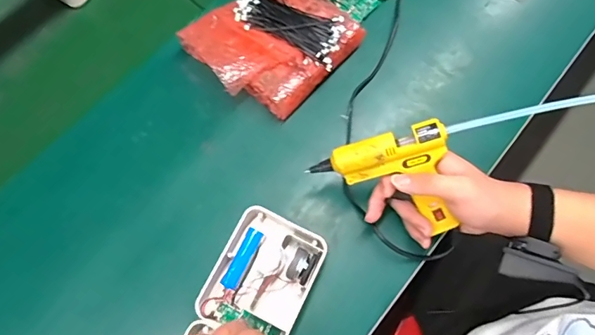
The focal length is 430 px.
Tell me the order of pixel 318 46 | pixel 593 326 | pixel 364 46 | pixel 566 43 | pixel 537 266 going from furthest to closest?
pixel 566 43 → pixel 364 46 → pixel 318 46 → pixel 537 266 → pixel 593 326

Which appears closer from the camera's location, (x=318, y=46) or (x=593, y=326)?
(x=593, y=326)

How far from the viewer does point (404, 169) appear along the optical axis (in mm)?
449

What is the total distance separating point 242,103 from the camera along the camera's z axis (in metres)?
0.55

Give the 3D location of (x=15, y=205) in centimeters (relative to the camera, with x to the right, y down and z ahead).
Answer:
(-37.0, 4.8, 56.8)

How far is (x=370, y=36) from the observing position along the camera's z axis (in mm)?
596

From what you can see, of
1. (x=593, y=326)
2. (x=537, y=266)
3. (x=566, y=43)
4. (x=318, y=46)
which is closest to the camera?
(x=593, y=326)

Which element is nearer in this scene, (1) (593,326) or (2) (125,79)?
(1) (593,326)

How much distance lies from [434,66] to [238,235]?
0.35 metres

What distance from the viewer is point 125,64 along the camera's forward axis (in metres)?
0.61

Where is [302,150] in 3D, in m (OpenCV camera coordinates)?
(0.007, -0.022, 0.537)

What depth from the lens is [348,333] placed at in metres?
0.46

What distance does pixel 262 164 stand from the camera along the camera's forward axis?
0.54 meters

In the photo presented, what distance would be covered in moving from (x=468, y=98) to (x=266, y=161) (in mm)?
296

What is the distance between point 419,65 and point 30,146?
21.44 inches

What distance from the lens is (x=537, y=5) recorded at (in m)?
0.69

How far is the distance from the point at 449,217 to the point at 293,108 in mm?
225

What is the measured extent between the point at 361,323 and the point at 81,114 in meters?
0.47

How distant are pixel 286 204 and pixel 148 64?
0.29 m

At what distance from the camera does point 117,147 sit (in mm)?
600

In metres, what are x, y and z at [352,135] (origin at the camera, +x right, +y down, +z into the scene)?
(0.071, -0.042, 0.549)

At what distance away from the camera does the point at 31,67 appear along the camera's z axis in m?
0.61

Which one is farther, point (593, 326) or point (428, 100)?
point (428, 100)
